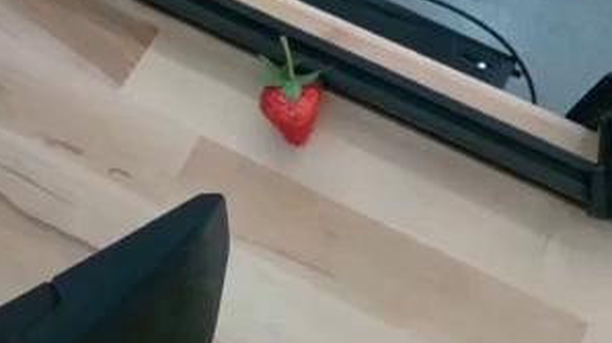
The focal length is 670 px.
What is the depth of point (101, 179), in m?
0.35
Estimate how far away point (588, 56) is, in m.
1.36
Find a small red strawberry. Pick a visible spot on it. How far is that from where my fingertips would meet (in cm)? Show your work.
Where the fingertips would meet: pixel (447, 224), depth ≈ 10.9 cm
Small red strawberry: pixel (290, 97), depth ≈ 34.1 cm
Forward = object depth - fingertip depth = 34.1 - 10.9 = 23.2 cm
Right of the fingertips ≈ -5.8 cm
Down from the fingertips ≈ -2.5 cm
Straight-line distance = √(forward² + right² + down²) = √(23.2² + (-5.8)² + (-2.5)²) = 24.0 cm
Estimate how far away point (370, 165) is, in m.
0.36
